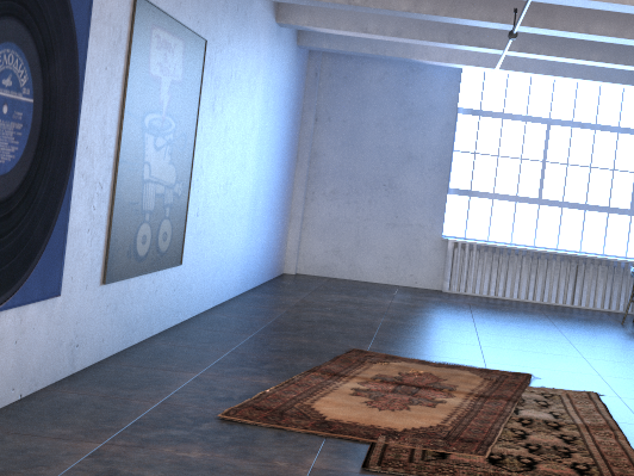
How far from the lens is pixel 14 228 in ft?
20.3

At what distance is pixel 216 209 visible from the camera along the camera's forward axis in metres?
11.5

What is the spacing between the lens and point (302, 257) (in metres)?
17.3

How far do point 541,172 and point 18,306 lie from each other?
39.2 ft

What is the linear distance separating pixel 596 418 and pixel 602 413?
21cm

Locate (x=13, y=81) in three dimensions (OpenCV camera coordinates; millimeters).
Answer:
(-1609, -838, 5916)

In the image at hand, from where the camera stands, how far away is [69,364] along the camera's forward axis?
24.4 feet

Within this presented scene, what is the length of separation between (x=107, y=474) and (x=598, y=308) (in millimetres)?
12632

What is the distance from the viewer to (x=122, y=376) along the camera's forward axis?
759cm

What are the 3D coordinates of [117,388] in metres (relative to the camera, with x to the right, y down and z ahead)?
(-1.29, 0.99, 7.17)

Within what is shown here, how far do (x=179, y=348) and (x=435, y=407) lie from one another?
2.52 m

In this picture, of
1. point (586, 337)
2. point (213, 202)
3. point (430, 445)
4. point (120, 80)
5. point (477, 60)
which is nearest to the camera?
point (430, 445)

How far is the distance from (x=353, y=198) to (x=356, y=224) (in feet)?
1.41

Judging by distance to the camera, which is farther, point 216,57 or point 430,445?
point 216,57

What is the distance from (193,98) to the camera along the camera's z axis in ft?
32.3

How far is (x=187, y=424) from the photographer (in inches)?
250

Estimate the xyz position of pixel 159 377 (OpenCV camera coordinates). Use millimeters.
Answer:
(-1098, 983, 7665)

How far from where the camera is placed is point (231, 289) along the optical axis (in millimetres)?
12900

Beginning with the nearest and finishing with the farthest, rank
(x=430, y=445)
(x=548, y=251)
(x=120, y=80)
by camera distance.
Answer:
1. (x=430, y=445)
2. (x=120, y=80)
3. (x=548, y=251)

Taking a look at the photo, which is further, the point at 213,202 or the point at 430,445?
the point at 213,202

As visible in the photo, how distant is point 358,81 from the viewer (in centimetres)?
1713

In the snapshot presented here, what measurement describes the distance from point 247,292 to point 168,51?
5.36m
